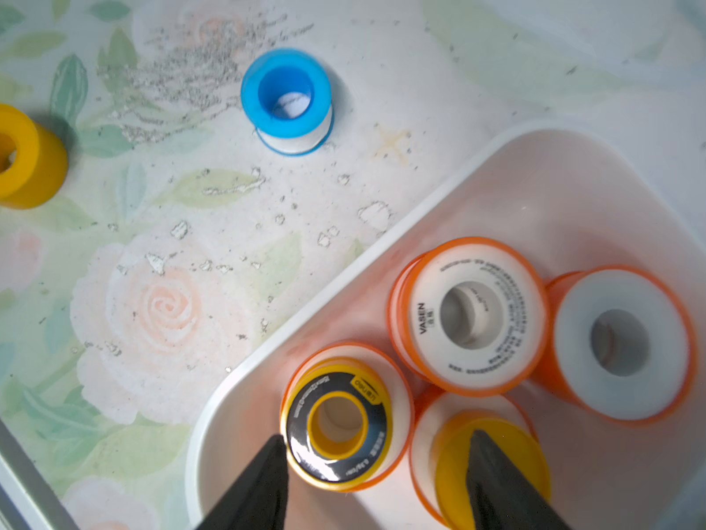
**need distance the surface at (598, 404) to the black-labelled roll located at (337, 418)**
0.127 m

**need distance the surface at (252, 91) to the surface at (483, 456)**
0.210 m

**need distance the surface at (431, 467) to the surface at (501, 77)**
0.241 m

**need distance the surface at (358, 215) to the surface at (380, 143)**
0.051 m

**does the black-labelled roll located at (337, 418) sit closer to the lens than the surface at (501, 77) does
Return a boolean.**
True

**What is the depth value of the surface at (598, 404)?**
0.133 m

